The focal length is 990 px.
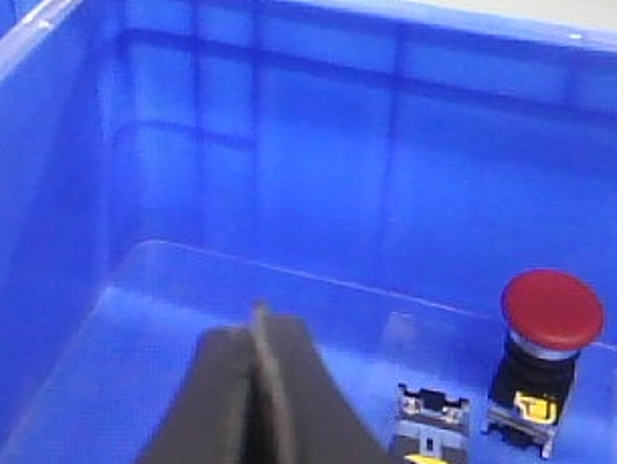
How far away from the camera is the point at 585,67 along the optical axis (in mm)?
379

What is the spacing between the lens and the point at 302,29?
0.402 m

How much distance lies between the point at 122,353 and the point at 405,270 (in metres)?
0.136

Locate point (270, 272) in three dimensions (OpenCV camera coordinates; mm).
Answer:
(-19, 20, 491)

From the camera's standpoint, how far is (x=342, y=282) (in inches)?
19.16

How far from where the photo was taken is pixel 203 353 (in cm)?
10.6

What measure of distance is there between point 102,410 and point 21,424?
0.034 metres

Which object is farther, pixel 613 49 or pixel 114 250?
pixel 114 250

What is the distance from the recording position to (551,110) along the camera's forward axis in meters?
0.394

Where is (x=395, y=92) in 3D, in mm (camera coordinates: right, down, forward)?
(36, -58, 409)

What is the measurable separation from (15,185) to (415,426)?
17.9 cm

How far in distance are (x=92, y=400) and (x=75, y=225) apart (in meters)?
0.075

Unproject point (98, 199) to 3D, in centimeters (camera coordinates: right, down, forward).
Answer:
(-9.7, -1.5, 45.2)

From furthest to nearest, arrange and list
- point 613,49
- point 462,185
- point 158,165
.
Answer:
point 158,165 → point 462,185 → point 613,49

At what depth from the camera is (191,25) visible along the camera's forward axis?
1.365ft

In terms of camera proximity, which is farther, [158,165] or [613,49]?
[158,165]

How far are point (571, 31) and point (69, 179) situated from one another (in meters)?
0.211

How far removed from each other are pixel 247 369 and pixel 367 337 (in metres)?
0.366

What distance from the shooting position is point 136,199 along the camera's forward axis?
1.583ft

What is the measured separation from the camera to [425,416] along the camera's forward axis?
0.399 meters

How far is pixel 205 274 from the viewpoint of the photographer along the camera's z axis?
1.604 feet

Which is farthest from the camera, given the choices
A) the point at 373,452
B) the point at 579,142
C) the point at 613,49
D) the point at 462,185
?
the point at 462,185

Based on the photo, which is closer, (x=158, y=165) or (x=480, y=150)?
(x=480, y=150)
